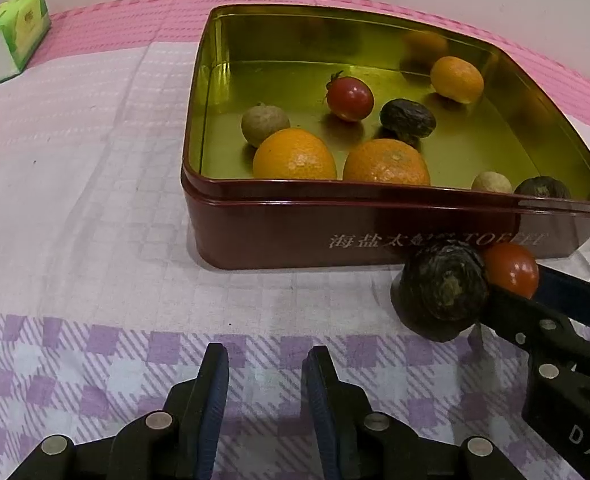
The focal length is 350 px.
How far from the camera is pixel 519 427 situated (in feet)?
0.383

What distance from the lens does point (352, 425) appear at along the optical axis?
2.99 inches

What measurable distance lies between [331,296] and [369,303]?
0.056 ft

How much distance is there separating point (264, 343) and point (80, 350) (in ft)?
0.251

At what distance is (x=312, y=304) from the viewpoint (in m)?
0.141

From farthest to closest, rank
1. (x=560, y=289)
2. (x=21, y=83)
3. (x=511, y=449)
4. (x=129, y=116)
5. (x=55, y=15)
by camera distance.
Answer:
(x=55, y=15)
(x=21, y=83)
(x=129, y=116)
(x=560, y=289)
(x=511, y=449)

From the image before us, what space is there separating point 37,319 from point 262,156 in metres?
0.124

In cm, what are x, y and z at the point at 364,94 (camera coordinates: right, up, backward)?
(4.3, 8.7, -19.2)

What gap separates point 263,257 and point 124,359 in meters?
0.070

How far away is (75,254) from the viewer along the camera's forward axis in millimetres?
140

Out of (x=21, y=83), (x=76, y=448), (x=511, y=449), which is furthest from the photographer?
(x=21, y=83)

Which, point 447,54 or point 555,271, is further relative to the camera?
point 447,54

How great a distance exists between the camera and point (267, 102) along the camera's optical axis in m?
0.214

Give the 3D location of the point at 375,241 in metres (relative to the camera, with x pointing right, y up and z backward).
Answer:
(0.033, -0.001, -0.139)

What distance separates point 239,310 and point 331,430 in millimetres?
71

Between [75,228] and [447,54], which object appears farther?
[447,54]

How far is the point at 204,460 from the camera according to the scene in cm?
6.9

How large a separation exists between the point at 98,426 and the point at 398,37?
306 mm

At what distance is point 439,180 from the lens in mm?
192

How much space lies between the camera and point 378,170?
5.70 inches

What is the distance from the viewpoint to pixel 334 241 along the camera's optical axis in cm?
13.6

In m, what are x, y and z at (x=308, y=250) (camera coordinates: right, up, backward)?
(0.005, -0.004, -0.139)

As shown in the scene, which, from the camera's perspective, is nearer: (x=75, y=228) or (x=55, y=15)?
(x=75, y=228)
